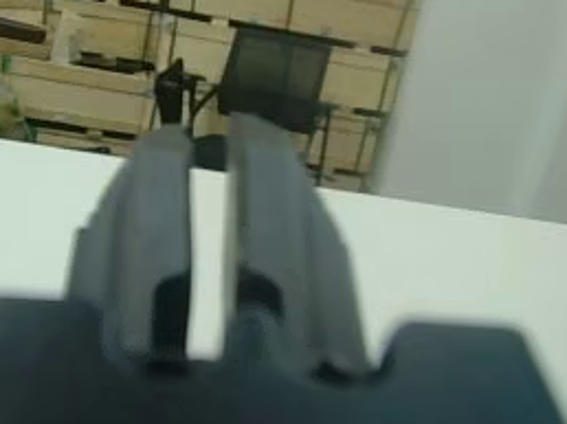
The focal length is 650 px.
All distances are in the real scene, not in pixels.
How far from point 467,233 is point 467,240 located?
0.072 ft

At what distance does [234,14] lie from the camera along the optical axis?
2.998 metres

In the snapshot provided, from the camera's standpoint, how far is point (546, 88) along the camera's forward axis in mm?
2908

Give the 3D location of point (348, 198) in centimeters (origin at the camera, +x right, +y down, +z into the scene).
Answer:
(7.0, -1.5, 72.1)

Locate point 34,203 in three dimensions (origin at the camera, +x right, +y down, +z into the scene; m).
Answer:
(-0.198, -0.007, 0.496)

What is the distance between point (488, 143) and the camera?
2968 millimetres

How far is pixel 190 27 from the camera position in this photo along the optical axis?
116.04 inches

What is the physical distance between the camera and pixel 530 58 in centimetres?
287.9

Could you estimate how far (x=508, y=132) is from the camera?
295.4 cm

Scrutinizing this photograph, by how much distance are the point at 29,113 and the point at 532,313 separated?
8.694ft

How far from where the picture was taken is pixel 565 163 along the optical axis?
2972 millimetres

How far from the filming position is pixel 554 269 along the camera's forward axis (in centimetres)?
62.2

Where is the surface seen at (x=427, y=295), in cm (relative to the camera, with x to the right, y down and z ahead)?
(10.2, 5.9, 48.1)

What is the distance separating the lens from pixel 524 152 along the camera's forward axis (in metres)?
2.972

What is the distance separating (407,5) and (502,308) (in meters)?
2.757

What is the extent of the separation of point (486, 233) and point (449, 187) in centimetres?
239.2
